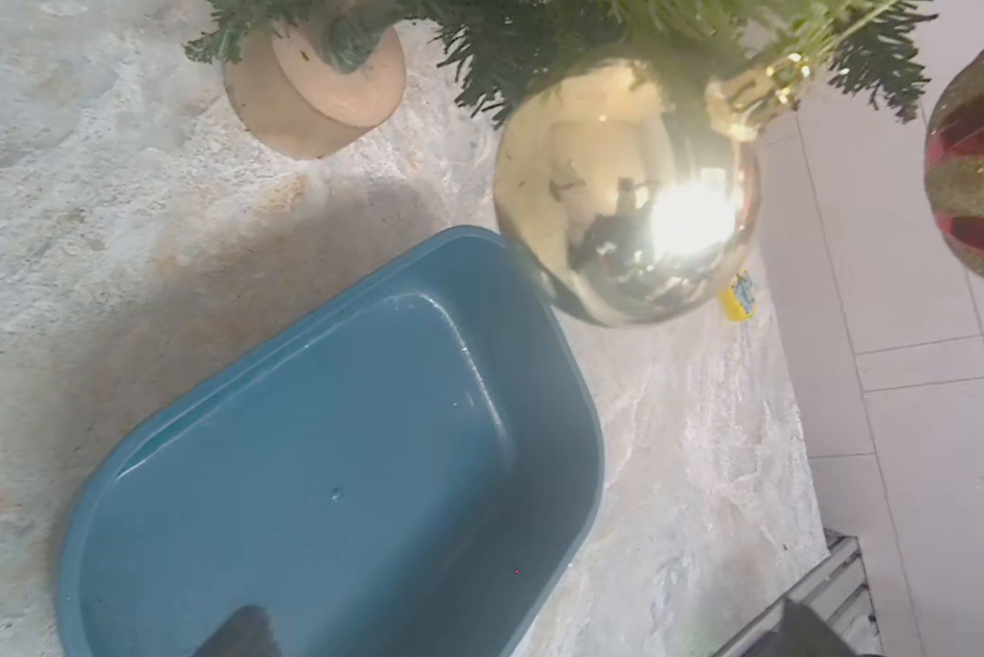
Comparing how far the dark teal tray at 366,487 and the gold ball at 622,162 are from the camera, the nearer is the gold ball.
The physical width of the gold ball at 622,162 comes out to 5 cm.
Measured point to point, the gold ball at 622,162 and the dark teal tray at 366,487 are 26 cm apart.
